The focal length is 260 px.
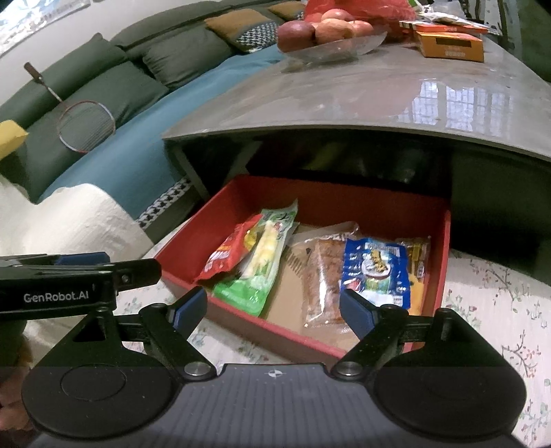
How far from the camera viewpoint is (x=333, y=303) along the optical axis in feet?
0.74

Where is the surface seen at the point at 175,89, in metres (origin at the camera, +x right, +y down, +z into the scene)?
(-0.449, -0.649, 0.968)

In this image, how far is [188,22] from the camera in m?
0.97

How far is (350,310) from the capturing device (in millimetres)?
111

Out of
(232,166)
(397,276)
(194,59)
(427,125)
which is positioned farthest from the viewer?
(194,59)

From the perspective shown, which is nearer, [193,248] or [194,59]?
[193,248]

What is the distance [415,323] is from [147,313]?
99mm

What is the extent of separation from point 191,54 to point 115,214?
1.04 m

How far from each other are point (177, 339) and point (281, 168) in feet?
0.91

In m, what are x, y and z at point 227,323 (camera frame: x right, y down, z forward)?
(-0.045, 0.087, 0.236)

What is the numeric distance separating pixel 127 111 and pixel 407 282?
3.286ft

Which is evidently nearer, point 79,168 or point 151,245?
point 151,245

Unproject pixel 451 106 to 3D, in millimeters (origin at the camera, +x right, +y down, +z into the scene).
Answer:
(172, -123, 184)

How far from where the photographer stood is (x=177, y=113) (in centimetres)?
44.2

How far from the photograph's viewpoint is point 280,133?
0.846 ft

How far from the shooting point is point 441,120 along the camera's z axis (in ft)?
0.56

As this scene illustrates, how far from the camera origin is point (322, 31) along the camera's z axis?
1.189 ft

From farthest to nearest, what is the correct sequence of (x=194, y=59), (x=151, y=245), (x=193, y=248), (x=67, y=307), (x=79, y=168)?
1. (x=194, y=59)
2. (x=79, y=168)
3. (x=151, y=245)
4. (x=193, y=248)
5. (x=67, y=307)

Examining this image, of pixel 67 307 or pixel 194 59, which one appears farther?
pixel 194 59

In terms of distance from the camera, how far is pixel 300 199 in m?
0.33

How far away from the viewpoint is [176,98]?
1.925 ft

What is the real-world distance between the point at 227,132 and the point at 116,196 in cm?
20.4

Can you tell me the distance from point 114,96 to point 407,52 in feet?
3.17
